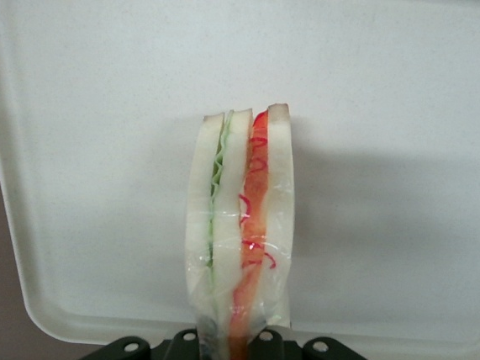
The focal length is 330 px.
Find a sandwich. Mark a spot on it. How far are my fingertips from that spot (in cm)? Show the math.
Where the fingertips would meet: pixel (237, 310), depth ~ 16.3 cm
Sandwich: pixel (239, 244), depth ~ 13.5 cm
Ahead = object depth - fingertip depth = 13.5 - 16.3 = -2.8 cm
Right of the fingertips ~ 0.3 cm
Down from the fingertips ~ -3.7 cm
Distance = sqrt(ahead**2 + right**2 + down**2) = sqrt((-2.8)**2 + 0.3**2 + (-3.7)**2) = 4.6 cm
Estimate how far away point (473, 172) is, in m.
0.22
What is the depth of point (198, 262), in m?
0.13
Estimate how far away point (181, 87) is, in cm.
20.5
